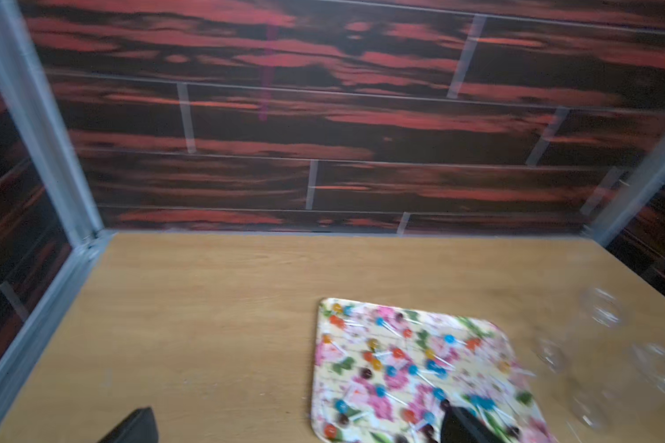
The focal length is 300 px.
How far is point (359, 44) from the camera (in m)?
0.45
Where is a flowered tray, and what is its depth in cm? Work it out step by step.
Position in the image: (401, 363)
Edge pixels: (314, 370), (535, 402)
Apparent size = √((535 - 314)² + (402 - 370)²) = 223 px
Real size ≈ 30.2 cm
Distance = focal length · real size / apparent size = 300 · 30.2 / 223 = 40.6 cm
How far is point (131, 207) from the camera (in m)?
0.58
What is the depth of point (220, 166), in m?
0.55
